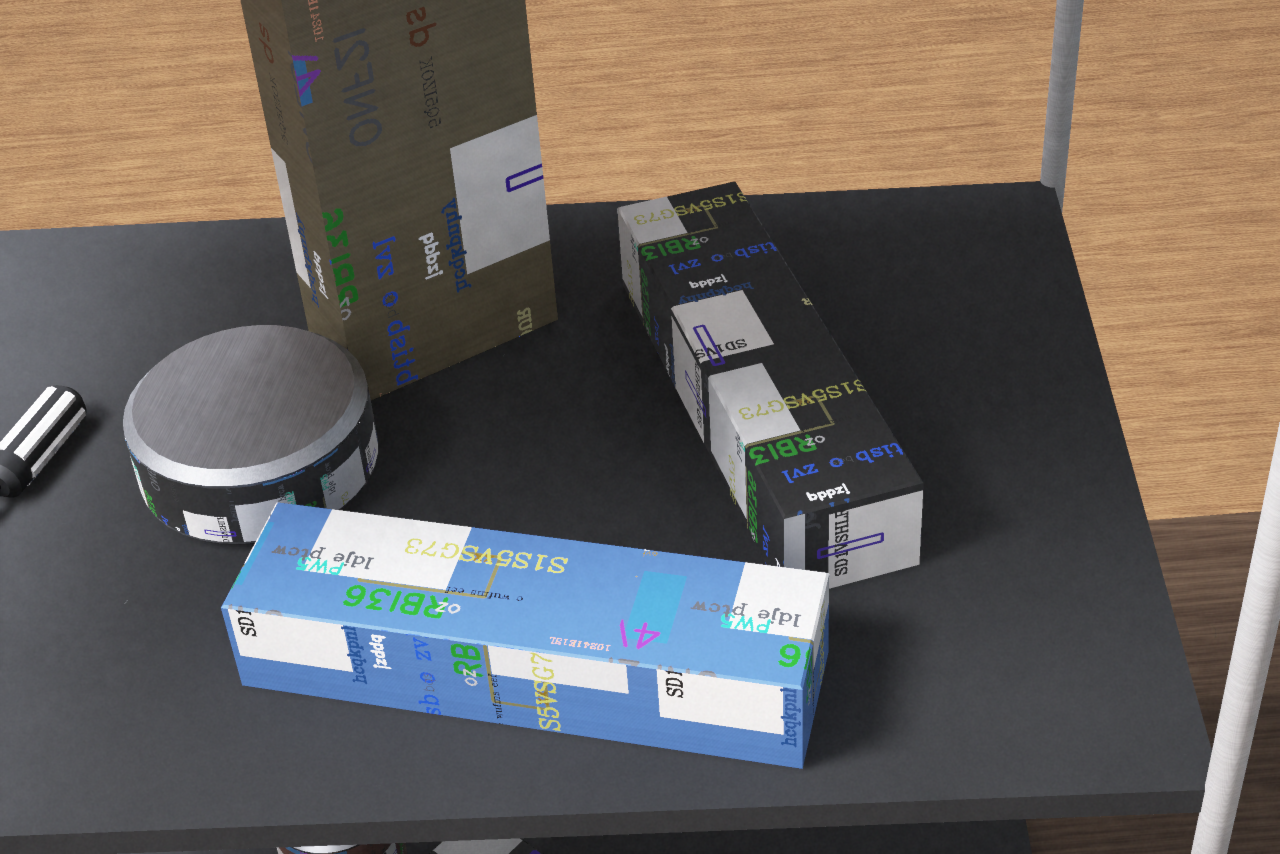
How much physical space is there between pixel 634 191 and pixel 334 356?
2.31 meters

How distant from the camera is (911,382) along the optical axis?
0.74 m

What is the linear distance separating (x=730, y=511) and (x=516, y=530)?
2.90 inches

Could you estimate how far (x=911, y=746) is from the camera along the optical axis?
2.020 feet

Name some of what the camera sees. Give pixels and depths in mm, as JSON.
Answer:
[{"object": "box", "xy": [769, 389], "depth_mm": 685}]

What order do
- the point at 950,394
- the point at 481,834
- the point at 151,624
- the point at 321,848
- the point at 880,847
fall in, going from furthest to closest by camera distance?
the point at 880,847, the point at 321,848, the point at 950,394, the point at 151,624, the point at 481,834

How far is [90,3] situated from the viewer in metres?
3.52

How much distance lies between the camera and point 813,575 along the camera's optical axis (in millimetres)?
620

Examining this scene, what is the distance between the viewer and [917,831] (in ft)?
3.23

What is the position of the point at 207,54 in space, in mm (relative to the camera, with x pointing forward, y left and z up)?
(3367, 718, 618)

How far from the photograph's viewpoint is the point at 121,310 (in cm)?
80.2

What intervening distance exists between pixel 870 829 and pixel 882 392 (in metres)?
0.32

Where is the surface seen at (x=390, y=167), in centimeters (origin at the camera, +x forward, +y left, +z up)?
(69.7, 8.6, 8.9)

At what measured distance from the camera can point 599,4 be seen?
11.226 feet

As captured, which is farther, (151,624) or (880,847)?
(880,847)

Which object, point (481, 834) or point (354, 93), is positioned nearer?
point (481, 834)

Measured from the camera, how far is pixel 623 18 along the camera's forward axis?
3.38 meters

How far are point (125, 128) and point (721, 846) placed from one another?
2.48 metres
